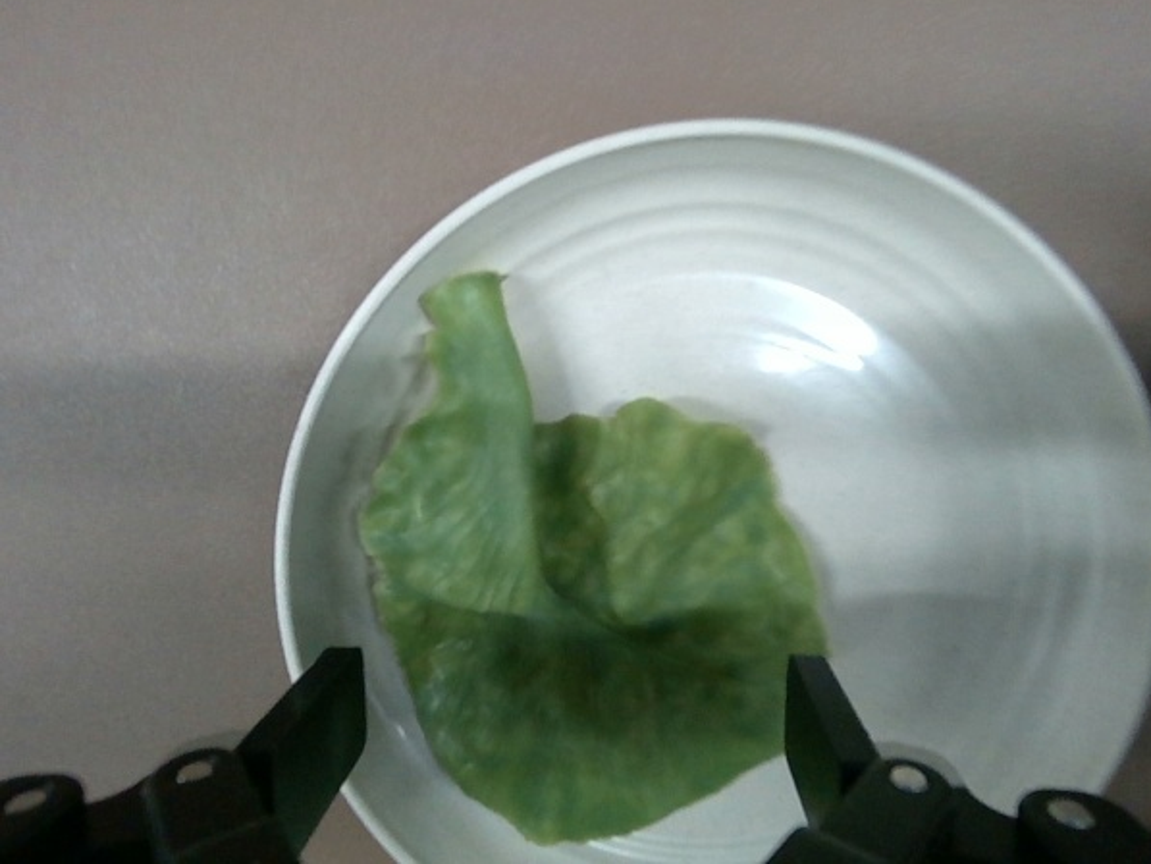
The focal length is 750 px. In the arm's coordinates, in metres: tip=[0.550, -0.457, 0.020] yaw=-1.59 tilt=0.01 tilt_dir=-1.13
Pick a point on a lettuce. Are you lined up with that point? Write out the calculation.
Lettuce: pixel (581, 614)
Where the gripper would land: (576, 685)
Offset right in the picture ≈ 0.002 m
Offset up in the picture ≈ 0.015 m
Picture right, in the arm's axes = (cos(yaw), sin(yaw)) = (cos(-1.59), sin(-1.59)) = (-0.019, -1.000)
Picture up, in the arm's axes = (-sin(yaw), cos(yaw)) = (1.000, -0.019)
Move = offset right * picture right + offset up * picture up = 0.002 * (-0.019, -1.000) + 0.015 * (1.000, -0.019) = (0.015, -0.002) m
Goal = tip + move = (0.550, -0.457) + (0.015, -0.002) = (0.565, -0.459) m
Distance to move = sqrt(0.015^2 + (-0.002)^2) = 0.015 m
Lined up (within 0.02 m)? 0.015 < 0.02, so yes
